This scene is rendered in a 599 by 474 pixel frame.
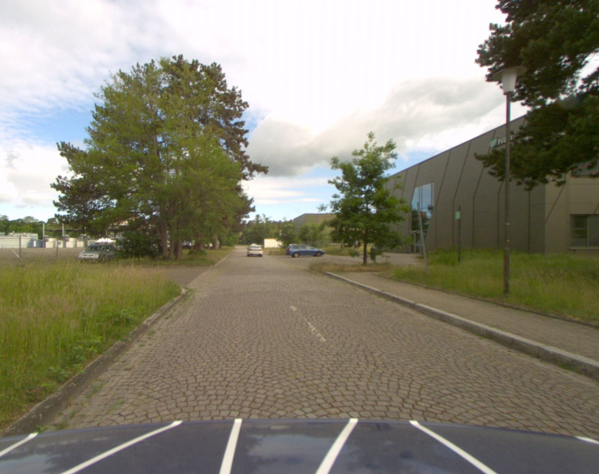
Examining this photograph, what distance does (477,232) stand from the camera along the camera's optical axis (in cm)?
3097

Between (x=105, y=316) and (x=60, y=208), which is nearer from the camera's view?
(x=105, y=316)

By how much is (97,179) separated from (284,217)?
3160 centimetres

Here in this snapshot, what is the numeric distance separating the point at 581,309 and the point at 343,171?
1427cm

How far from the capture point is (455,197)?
33999 millimetres

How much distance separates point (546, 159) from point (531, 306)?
587cm

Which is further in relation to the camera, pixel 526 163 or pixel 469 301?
pixel 526 163

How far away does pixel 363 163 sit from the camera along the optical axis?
19957 millimetres

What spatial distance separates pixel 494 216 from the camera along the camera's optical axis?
29.2 meters

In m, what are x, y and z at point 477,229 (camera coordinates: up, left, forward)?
(0.58, -13.88, 30.78)

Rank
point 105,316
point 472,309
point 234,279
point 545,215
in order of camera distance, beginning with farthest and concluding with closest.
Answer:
1. point 545,215
2. point 234,279
3. point 472,309
4. point 105,316

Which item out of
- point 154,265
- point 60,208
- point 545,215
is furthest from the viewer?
point 60,208

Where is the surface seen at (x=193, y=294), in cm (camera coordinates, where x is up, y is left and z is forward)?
(-198, 375, 1127)

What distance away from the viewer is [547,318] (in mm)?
7616

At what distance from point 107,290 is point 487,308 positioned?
29.3ft

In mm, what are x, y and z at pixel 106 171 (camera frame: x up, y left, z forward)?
(4649, 13833, 22364)

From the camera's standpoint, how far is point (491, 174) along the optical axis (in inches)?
588

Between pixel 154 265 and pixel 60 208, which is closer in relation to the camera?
pixel 154 265

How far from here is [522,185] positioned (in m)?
14.4

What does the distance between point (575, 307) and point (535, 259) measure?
17.3 meters

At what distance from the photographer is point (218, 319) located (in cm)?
733

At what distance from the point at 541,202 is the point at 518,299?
1939cm

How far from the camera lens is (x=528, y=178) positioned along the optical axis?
13474mm
